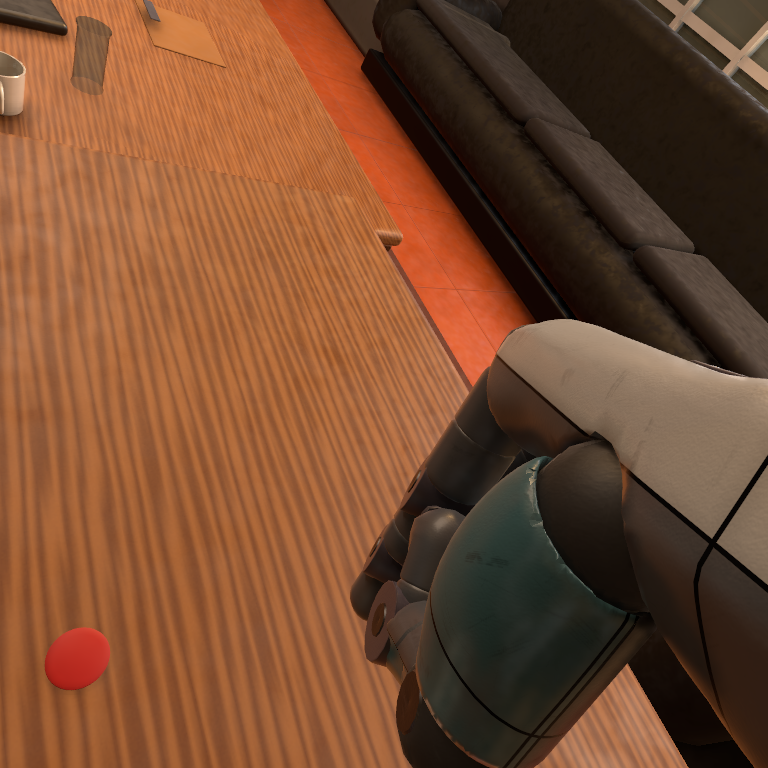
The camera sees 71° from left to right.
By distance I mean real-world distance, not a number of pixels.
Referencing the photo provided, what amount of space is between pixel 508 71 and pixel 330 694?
3383 mm

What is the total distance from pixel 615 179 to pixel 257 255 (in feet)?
8.458

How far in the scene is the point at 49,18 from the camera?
140.0 centimetres

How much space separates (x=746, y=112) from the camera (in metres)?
2.643

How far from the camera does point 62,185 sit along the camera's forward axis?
2.096ft

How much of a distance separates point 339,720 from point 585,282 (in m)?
2.322

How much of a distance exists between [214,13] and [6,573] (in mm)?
2240

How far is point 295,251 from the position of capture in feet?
2.567

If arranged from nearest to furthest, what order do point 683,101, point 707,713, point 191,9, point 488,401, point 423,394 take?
point 488,401 < point 423,394 < point 707,713 < point 191,9 < point 683,101

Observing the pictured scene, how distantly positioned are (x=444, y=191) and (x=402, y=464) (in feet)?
9.352

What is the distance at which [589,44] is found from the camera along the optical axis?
126.91 inches

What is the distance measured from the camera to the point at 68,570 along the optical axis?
0.408 meters

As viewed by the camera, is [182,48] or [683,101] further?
[683,101]

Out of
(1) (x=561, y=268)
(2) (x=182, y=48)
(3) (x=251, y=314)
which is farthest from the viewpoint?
(1) (x=561, y=268)

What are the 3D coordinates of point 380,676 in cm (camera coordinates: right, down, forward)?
(-0.3, 25.6, 47.4)

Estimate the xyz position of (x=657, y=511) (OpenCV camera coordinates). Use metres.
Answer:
(0.040, 0.018, 0.078)

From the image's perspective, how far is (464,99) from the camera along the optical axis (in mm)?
2942

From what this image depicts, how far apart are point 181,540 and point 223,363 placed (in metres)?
0.207

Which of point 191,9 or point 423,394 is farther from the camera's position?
point 191,9

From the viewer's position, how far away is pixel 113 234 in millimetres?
632

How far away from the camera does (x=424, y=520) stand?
0.532 feet

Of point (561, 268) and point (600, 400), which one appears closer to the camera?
point (600, 400)

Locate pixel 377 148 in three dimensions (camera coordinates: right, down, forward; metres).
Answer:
(-0.037, -1.345, 3.091)
